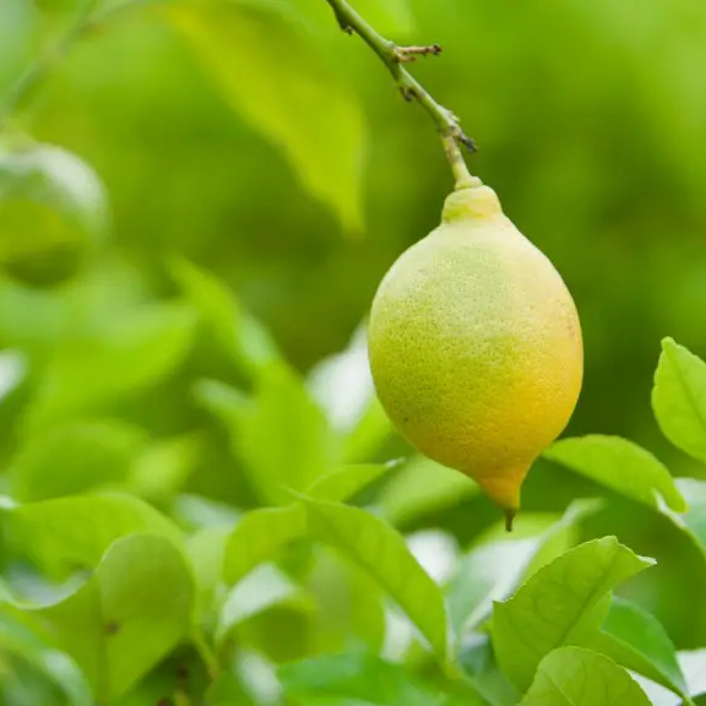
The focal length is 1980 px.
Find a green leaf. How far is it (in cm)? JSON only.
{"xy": [698, 412], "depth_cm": 56.2}
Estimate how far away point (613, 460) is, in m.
0.592
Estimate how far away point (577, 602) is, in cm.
54.8
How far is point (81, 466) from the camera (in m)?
0.784
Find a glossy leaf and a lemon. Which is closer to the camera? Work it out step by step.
Glossy leaf: pixel (85, 526), depth ~ 62.0 cm
Lemon: pixel (477, 346), depth ~ 53.1 cm
Compare the depths: 53.1 < 62.0
Closer: lemon
